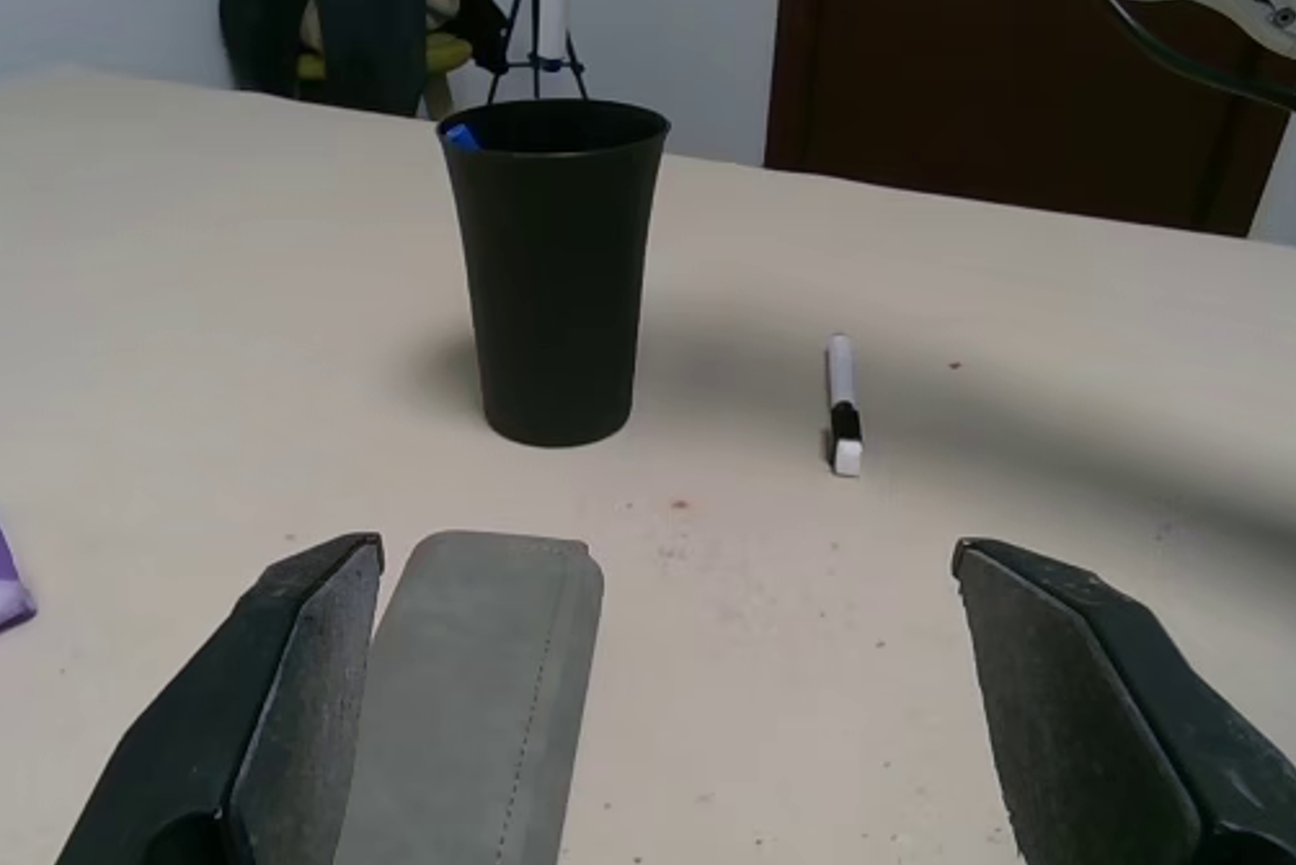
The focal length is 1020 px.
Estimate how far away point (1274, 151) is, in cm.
187.1
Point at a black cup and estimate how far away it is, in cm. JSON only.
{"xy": [551, 174], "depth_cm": 32.4}
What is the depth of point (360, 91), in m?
1.571
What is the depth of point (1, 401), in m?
0.428
